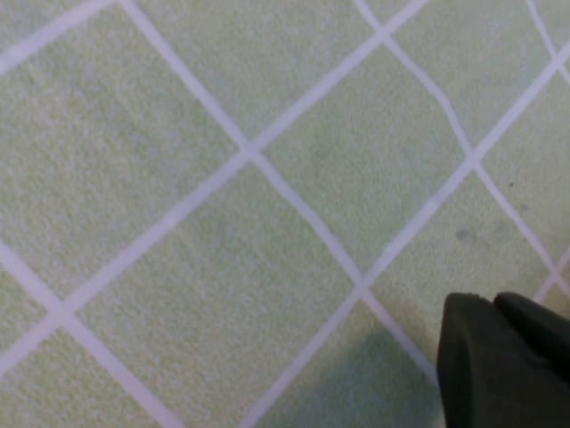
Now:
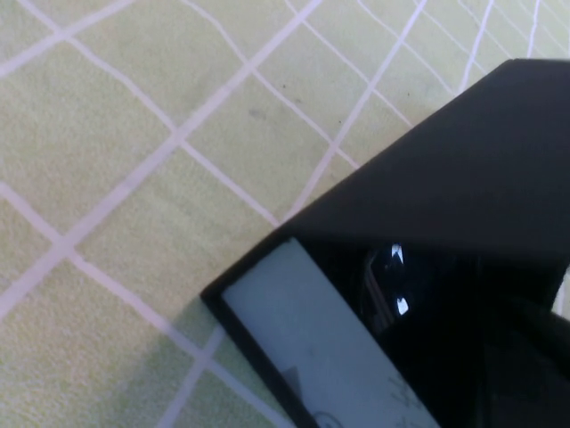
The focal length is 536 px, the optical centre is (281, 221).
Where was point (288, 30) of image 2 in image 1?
[536, 88]
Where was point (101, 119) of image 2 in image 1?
[278, 281]
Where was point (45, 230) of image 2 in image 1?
out of view
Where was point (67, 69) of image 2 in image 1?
[249, 211]
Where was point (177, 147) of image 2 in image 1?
[359, 306]
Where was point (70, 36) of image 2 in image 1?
[260, 155]
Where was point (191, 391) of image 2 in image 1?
out of view
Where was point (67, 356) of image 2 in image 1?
out of view
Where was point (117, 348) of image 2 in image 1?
out of view
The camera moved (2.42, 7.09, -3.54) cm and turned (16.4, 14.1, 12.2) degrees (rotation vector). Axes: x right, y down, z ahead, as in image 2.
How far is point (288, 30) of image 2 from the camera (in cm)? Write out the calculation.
In image 1: (536, 88)
Lens distortion: small
Without the rotation = (536, 88) rotated by (-16.4, -14.1, -12.2) degrees = (368, 216)
Disparity in y = 216 − 30 = 186 px
Pixels from centre = 216 − 221 = -5 px
Depth = (focal length × move down − pixels from centre × move ahead) / disparity = (536 × 7.09 − (-5) × (-3.54)) / 186 = (3800.24 − 17.7) / 186 = 3782.54 / 186 = 20.3 cm
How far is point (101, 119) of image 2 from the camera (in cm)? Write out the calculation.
In image 1: (278, 281)
Lens distortion: small
Without the rotation = (278, 281) rotated by (-16.4, -14.1, -12.2) degrees = (170, 465)
Disparity in y = 465 − 119 = 346 px
Pixels from centre = 465 − 221 = 244 px
Depth = (focal length × move down − pixels from centre × move ahead) / disparity = (536 × 7.09 − 244 × (-3.54)) / 346 = (3800.24 − (-863.76)) / 346 = 4664 / 346 = 13.5 cm
